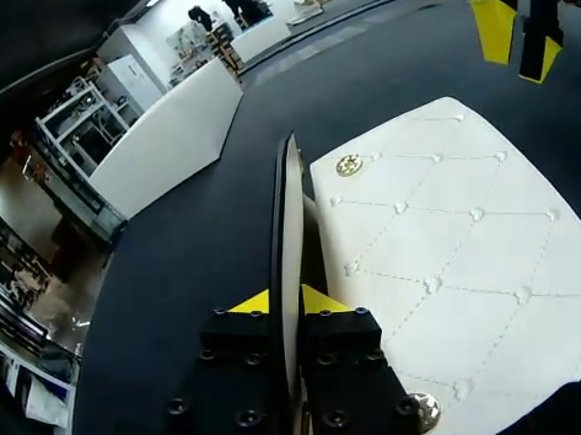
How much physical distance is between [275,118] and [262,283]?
0.328m

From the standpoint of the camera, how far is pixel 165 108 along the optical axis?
0.384 meters

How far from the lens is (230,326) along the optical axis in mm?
83

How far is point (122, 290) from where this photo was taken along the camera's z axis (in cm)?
35.7

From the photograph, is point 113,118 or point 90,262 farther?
point 113,118

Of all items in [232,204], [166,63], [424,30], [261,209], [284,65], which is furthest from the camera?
[166,63]

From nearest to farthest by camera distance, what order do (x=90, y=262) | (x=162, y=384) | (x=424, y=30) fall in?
(x=162, y=384) < (x=424, y=30) < (x=90, y=262)

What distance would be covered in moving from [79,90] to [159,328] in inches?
193.13

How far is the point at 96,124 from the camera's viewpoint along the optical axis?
3181 mm

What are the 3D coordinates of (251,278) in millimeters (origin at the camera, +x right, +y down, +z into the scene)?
(-36, 57, 236)

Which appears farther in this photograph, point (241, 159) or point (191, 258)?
point (241, 159)

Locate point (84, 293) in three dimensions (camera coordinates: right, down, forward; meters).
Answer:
(-2.968, 1.173, 2.776)

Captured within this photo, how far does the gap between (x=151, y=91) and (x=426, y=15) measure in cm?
553.2

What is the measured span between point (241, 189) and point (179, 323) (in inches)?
7.49

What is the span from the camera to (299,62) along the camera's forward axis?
0.666 metres

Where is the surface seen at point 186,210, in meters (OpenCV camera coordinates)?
(-0.171, -0.009, 0.402)

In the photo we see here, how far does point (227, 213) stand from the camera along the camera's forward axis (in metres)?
0.328

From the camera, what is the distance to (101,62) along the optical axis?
3.603 metres

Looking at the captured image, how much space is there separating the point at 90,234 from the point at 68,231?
491mm

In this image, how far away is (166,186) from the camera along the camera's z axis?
1.624 feet

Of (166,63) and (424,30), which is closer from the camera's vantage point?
(424,30)

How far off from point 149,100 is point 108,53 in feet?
5.790

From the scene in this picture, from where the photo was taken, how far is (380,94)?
32.1 cm
